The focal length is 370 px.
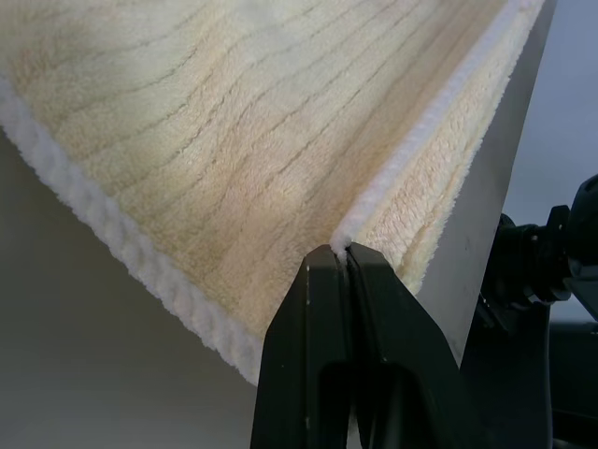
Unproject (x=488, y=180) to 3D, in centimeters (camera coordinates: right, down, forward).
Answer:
(15.4, -3.8, 29.7)

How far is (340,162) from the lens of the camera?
0.13 m

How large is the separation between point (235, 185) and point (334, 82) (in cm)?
6.7

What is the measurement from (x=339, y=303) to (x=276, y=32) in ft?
0.37

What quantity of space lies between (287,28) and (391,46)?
2.18 inches

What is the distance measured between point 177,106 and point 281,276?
6.0 centimetres

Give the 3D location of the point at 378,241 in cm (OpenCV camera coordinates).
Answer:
(2.2, 0.4, 10.0)

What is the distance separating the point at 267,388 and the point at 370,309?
23mm

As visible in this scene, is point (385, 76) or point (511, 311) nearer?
point (385, 76)

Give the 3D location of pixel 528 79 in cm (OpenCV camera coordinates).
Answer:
(23.0, -14.8, 36.4)

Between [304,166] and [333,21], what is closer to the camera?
[304,166]

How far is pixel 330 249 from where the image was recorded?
0.291ft

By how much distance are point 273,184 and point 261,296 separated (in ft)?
0.12

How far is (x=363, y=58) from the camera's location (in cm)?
16.1

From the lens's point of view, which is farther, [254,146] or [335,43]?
[335,43]

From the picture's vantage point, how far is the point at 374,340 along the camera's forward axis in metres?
0.06

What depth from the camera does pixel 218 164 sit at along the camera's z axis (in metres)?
0.11

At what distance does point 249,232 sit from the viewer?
0.11m

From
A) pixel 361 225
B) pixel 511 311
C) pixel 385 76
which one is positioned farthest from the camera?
pixel 511 311

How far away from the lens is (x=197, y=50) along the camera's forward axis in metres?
0.12

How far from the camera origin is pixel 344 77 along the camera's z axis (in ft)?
0.50

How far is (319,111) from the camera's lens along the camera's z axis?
136 millimetres

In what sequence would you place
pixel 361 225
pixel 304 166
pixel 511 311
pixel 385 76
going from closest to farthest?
pixel 361 225 < pixel 304 166 < pixel 385 76 < pixel 511 311
